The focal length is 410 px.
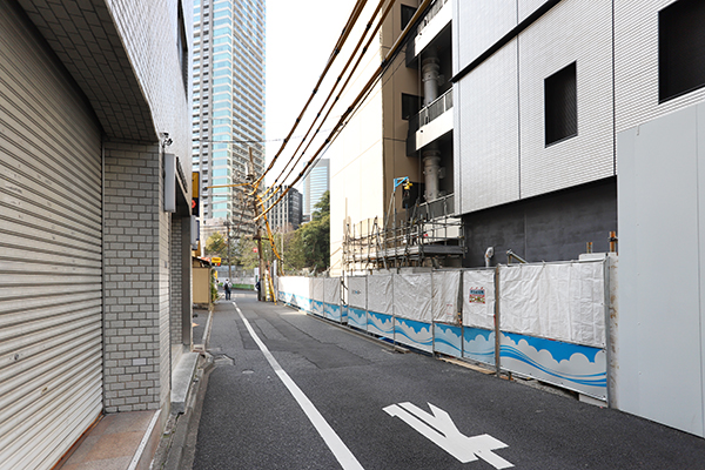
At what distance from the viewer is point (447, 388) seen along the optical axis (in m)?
7.41

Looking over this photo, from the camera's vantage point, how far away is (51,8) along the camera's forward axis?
8.87 ft

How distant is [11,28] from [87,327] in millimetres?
2974

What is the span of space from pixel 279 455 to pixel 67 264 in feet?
9.87

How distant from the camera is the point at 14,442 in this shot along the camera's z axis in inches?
109

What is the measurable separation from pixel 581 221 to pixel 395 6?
17.9 meters

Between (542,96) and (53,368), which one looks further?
(542,96)

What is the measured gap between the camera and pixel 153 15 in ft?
15.0

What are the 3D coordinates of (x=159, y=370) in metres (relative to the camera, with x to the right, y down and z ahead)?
(-2.39, 1.68, 5.09)

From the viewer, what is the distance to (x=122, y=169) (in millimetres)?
5141

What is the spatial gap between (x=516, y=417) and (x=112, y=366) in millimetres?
5359

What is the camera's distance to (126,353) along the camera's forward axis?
5.00 metres

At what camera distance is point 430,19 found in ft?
65.3

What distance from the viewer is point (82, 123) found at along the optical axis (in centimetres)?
425

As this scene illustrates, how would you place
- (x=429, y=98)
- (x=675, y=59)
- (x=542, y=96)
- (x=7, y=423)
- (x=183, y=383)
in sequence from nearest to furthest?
(x=7, y=423)
(x=183, y=383)
(x=675, y=59)
(x=542, y=96)
(x=429, y=98)

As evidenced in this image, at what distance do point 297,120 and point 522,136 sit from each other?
21.1 ft

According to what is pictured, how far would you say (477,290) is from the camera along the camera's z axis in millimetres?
8938

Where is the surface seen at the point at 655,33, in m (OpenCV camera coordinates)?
(6.10, -4.06, 8.31)

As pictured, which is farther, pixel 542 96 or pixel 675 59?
pixel 542 96

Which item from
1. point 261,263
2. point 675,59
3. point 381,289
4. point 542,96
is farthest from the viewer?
point 261,263

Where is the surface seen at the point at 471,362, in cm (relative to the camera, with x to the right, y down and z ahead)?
(264, 282, 914)

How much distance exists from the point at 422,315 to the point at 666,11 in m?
8.35

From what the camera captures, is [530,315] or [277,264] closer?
[530,315]
